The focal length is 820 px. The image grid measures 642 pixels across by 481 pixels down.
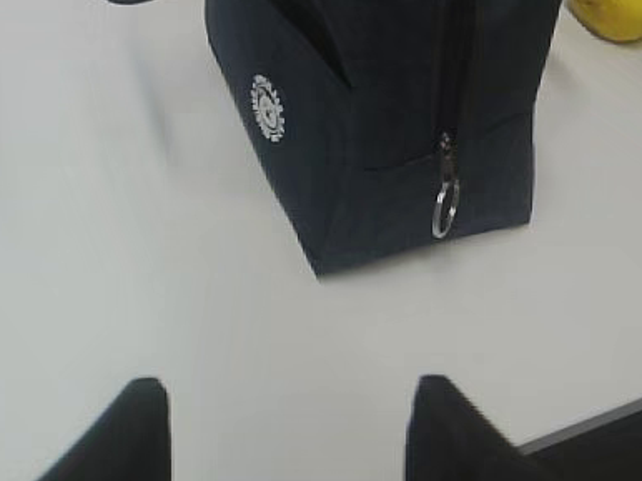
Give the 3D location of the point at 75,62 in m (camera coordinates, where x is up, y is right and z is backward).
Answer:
(0.116, -0.160, -0.523)

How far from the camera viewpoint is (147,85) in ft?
1.670

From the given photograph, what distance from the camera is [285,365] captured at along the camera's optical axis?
0.393 meters

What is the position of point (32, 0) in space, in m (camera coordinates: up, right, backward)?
(0.168, -0.202, -0.561)

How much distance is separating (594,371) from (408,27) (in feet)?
0.612

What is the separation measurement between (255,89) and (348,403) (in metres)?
0.163

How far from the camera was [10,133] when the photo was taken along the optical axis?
48.6 centimetres

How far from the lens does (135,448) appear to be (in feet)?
0.314

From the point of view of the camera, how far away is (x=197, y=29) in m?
0.540

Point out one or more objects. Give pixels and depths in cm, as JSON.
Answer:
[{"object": "bag", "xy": [396, 30], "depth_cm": 31.3}]

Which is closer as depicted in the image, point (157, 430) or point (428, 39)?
point (157, 430)

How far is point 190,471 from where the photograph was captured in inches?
14.29

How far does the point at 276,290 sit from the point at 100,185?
0.126 m

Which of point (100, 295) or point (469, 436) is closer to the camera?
point (469, 436)

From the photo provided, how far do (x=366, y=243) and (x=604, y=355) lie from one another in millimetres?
122

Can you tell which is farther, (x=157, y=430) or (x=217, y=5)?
(x=217, y=5)

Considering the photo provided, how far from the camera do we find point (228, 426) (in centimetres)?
37.5

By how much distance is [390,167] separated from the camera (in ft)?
1.178
